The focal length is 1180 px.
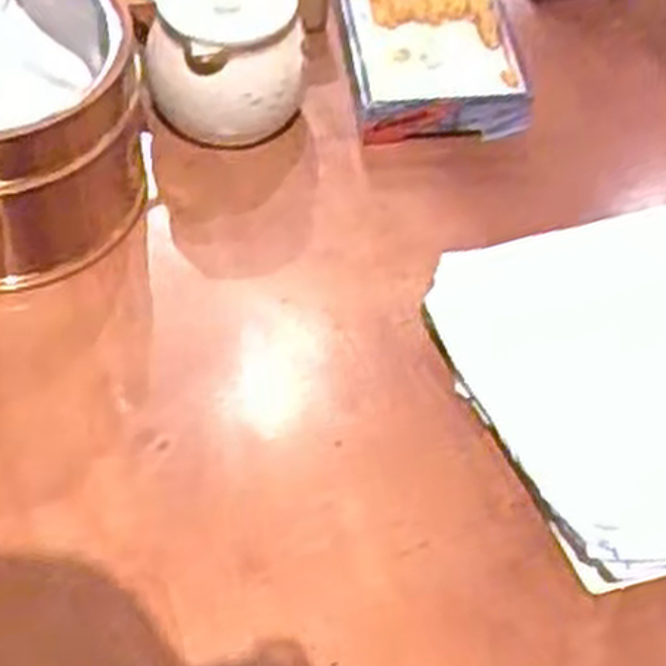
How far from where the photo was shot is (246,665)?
60.9cm

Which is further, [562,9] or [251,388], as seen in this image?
[562,9]

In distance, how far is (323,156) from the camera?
869 mm

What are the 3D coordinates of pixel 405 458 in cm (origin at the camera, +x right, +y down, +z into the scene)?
(4.3, 7.5, 69.9)

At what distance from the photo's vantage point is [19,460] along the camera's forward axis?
68.9cm

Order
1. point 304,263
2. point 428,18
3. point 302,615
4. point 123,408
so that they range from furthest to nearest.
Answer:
point 428,18 → point 304,263 → point 123,408 → point 302,615

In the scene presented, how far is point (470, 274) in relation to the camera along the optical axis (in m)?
0.74

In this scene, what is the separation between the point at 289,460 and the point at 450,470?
9.4cm

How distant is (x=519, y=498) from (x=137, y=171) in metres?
0.33

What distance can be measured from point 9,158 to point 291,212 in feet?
0.71

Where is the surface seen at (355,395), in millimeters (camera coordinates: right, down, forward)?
(14, 38, 722)

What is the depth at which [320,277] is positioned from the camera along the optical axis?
0.78 m

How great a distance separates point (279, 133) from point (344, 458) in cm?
27.1

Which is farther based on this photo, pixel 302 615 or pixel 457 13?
pixel 457 13

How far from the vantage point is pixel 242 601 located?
0.64 metres

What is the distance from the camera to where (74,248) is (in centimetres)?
75.1

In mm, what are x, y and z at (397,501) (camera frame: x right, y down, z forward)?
(37, 98, 684)

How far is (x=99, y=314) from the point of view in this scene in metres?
0.74

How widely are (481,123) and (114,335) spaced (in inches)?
12.14

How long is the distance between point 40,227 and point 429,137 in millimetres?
295

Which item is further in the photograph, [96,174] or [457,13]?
[457,13]

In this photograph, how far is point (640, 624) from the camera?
0.64 metres

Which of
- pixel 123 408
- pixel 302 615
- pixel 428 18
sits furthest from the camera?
pixel 428 18
